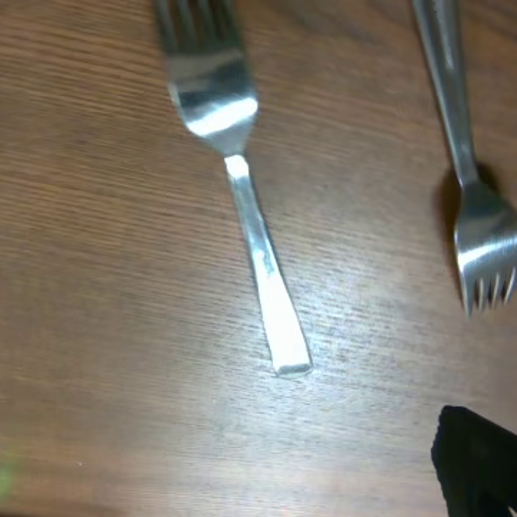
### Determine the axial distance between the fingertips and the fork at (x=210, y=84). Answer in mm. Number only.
104

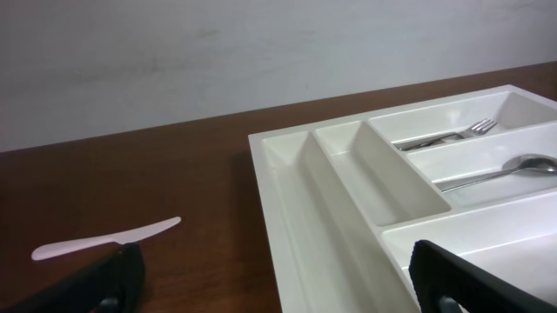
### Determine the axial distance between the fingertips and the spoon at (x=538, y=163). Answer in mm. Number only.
239

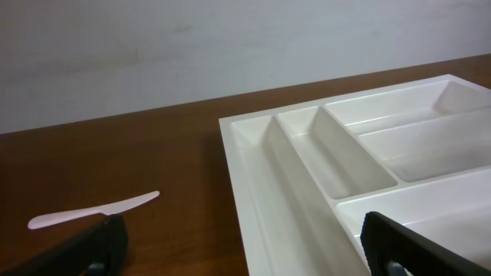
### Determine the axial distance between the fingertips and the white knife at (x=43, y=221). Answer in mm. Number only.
181

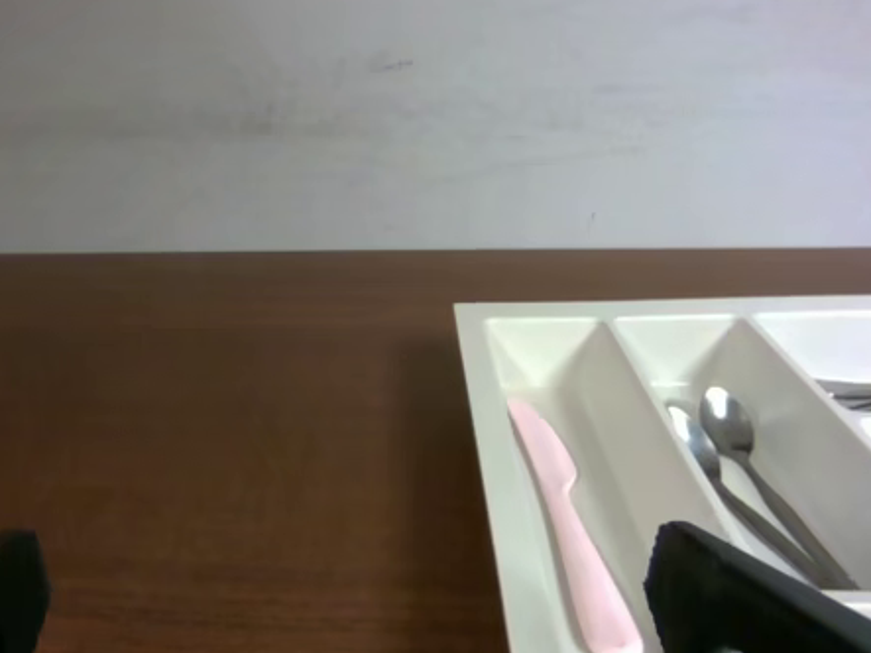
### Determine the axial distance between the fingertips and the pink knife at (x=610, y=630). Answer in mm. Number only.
112

